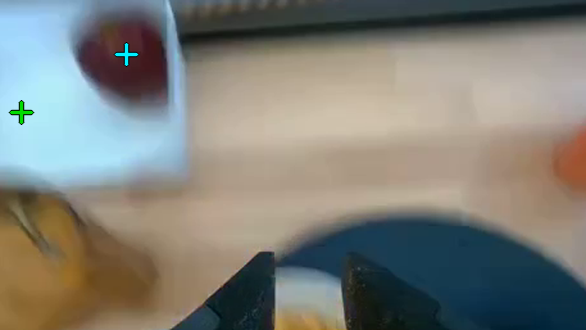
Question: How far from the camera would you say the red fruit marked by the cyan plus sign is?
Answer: 30.7 cm

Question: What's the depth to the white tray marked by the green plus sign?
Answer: 37.2 cm

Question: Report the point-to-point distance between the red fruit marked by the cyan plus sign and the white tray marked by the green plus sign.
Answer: 14.7 cm

